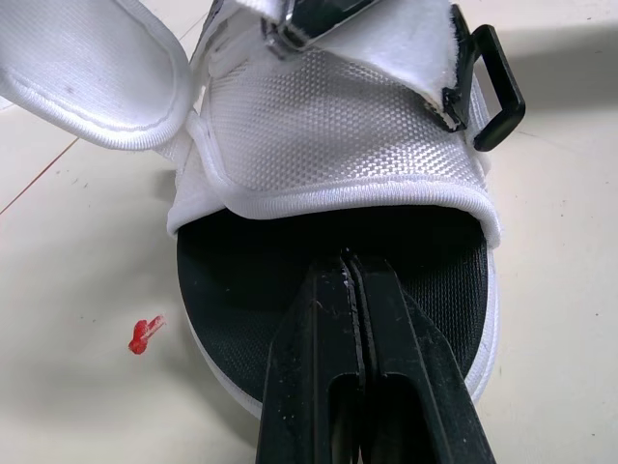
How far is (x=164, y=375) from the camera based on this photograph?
0.375 feet

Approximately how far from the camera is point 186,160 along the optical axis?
0.12m

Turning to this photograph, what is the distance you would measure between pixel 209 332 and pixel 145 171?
0.391ft

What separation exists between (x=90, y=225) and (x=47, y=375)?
7.3 centimetres

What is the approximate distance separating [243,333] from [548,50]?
7.94 inches

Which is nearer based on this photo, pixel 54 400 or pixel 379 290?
pixel 379 290

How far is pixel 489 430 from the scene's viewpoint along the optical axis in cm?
8.7

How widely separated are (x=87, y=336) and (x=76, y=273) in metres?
0.04

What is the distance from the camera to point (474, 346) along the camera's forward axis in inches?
3.62

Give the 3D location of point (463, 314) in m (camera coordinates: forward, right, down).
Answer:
(0.094, 0.038, 0.020)

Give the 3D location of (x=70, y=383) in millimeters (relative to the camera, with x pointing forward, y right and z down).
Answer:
(121, -77, 48)

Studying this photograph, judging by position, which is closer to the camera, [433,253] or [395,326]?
[395,326]

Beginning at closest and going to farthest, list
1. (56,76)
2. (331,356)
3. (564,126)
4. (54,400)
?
(331,356)
(56,76)
(54,400)
(564,126)

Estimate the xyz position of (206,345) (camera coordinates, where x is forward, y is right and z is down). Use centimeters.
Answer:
(10.9, -2.9, 3.2)

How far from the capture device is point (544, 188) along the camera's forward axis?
13.3 centimetres

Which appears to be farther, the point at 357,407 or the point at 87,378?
the point at 87,378

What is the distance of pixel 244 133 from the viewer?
3.73 inches

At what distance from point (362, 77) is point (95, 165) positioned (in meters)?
0.19

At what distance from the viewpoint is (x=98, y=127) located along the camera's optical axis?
0.319 feet

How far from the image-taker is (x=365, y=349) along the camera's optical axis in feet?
0.20

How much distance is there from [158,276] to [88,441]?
0.06m

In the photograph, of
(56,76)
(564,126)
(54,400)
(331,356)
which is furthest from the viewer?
(564,126)

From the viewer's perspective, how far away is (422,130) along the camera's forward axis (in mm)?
84
